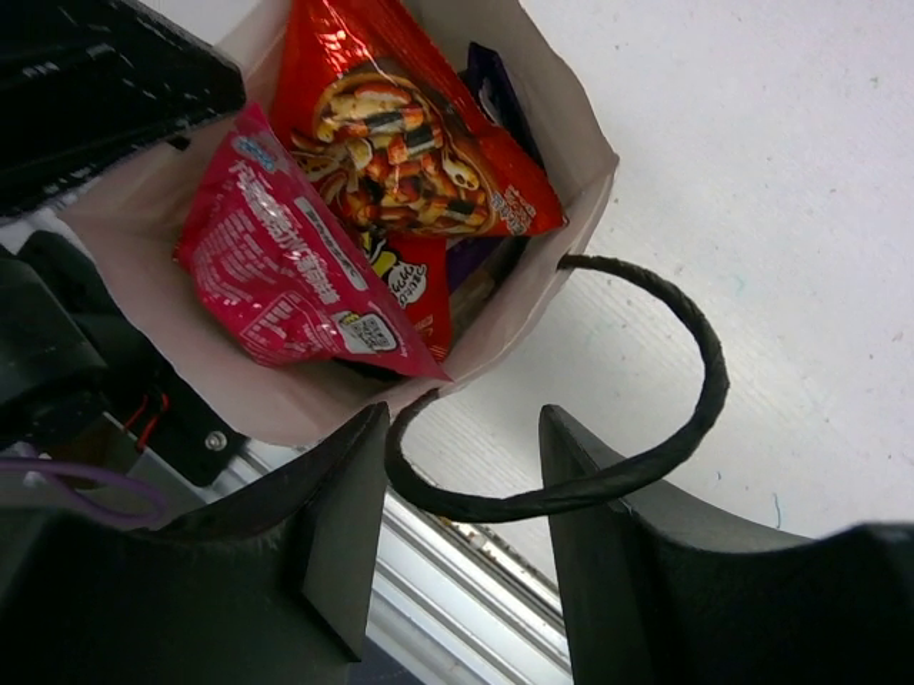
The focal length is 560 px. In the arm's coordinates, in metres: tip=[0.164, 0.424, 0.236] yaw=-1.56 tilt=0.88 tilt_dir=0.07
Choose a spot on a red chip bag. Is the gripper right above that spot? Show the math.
Red chip bag: pixel (277, 270)
Spot straight below the gripper: (492, 379)
Offset right in the image ≈ -0.058 m
Offset up in the image ≈ 0.043 m
Image right, in the arm's axes = (cos(yaw), sin(yaw)) = (cos(-1.56), sin(-1.56)) = (0.011, -1.000)
Image up, in the arm's axes = (-sin(yaw), cos(yaw)) = (1.000, 0.011)
Move = offset right × image right + offset up × image up = -0.058 × (0.011, -1.000) + 0.043 × (1.000, 0.011) = (0.042, 0.058) m
Goal = tip + move = (0.164, 0.424) + (0.042, 0.058) = (0.206, 0.482) m
Distance to move = √(0.042² + 0.058²) = 0.072 m
Lined up (within 0.02 m)? 0.072 ≥ 0.02, so no
